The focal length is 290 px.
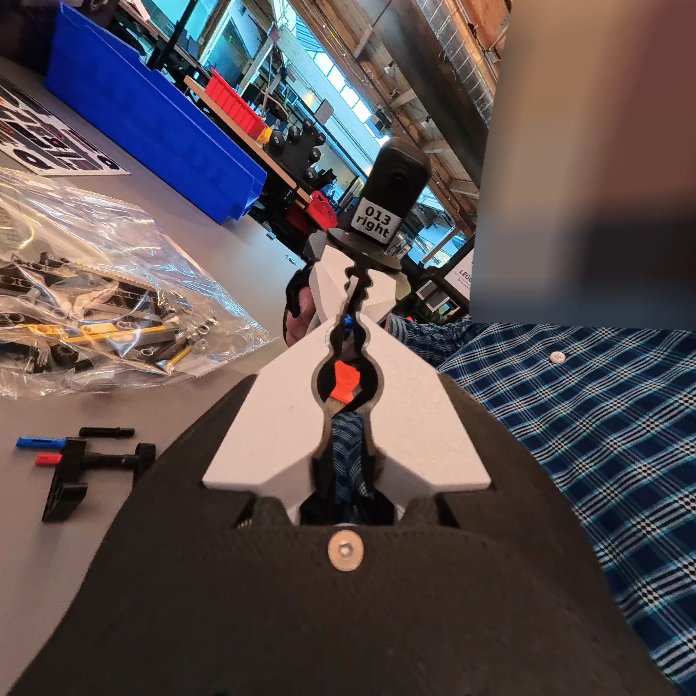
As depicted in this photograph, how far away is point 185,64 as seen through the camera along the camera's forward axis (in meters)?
3.650

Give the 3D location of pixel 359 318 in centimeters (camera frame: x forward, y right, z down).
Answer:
(12.5, 0.5, -1.3)

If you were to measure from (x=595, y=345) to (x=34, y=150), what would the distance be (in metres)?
0.547

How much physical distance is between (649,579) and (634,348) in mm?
146

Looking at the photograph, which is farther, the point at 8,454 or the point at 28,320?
the point at 28,320

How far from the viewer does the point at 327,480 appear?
7.6 cm

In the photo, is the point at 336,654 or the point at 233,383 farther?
the point at 233,383

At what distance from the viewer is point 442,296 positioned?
2.189 m

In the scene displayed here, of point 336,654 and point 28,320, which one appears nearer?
point 336,654

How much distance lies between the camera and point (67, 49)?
37.9 cm

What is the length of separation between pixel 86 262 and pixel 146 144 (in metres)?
0.365

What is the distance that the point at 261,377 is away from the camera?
0.093 m

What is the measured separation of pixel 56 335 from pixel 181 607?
20.6cm

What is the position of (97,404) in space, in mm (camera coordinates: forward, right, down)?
(172, -147, 33)

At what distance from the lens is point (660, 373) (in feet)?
0.619

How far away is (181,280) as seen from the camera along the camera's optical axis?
312 mm

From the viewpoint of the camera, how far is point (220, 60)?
195.61 inches

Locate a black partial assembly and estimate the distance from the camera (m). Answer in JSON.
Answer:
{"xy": [75, 471], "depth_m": 0.138}
